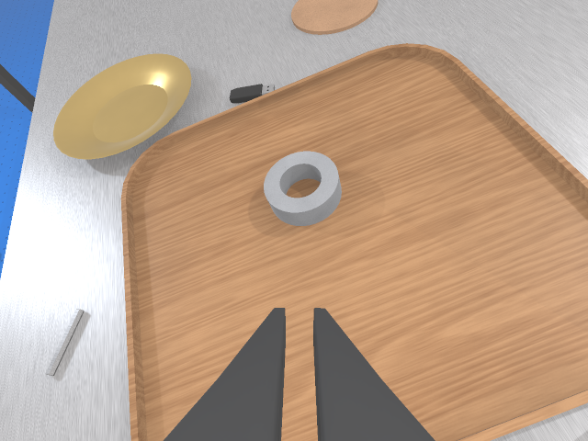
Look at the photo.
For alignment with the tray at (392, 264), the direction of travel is right.
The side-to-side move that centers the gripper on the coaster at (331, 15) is 35 mm to the right.
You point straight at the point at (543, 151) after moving 169 mm to the right and 22 mm up.
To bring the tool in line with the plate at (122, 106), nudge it left.
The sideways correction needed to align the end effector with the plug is 50 mm to the left.
